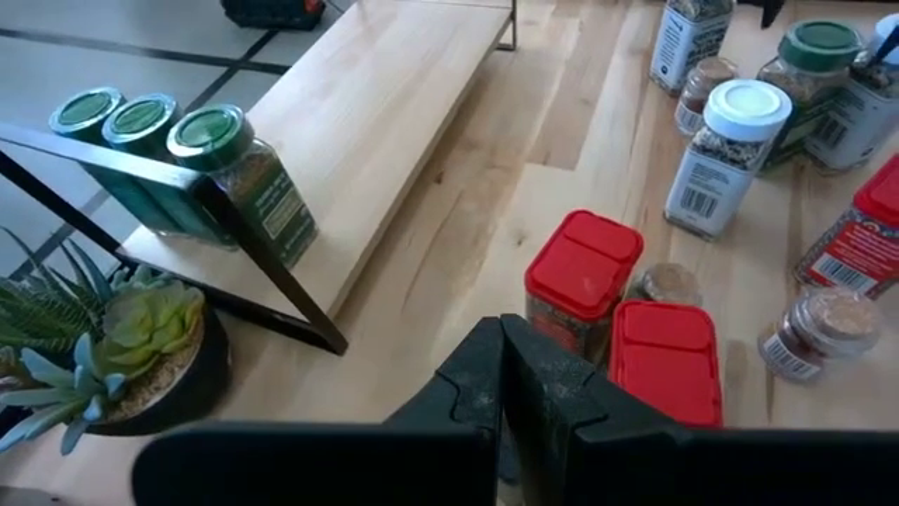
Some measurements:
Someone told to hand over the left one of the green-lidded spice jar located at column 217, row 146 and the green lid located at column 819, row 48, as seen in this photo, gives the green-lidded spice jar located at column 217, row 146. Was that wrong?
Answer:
no
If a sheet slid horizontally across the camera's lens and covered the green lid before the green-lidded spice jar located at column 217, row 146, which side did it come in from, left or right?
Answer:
right
